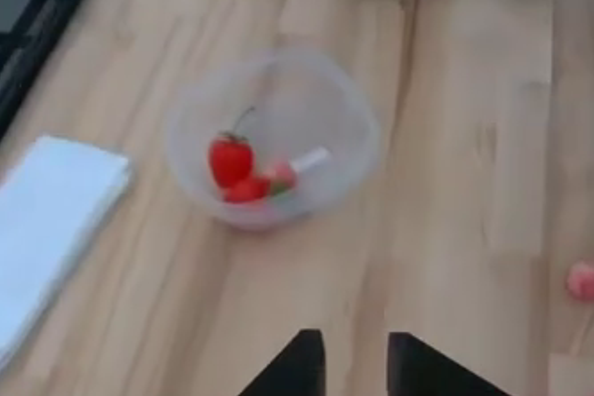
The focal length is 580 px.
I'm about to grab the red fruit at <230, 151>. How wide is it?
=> 1.5 inches
